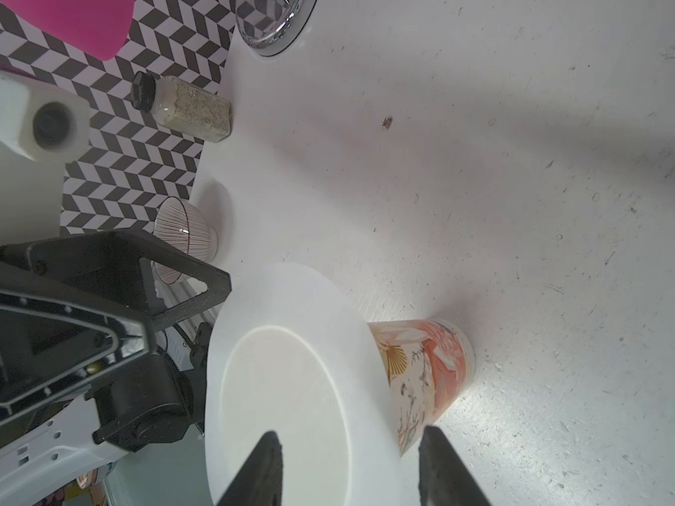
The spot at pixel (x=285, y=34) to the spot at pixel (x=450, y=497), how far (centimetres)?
44.8 centimetres
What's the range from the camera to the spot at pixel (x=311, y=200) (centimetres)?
37.1 centimetres
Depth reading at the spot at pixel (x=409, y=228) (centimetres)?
29.8 centimetres
